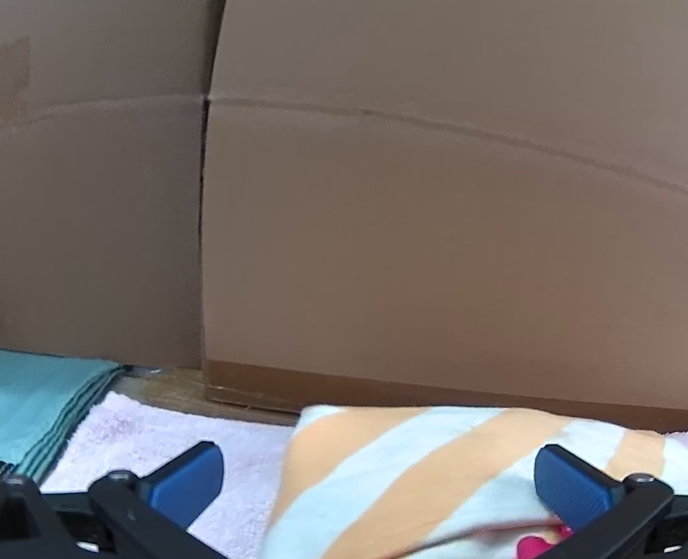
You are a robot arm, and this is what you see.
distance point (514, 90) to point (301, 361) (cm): 17.4
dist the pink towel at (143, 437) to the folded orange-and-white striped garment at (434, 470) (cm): 14.5
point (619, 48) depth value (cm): 18.4
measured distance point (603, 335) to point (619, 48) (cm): 15.3
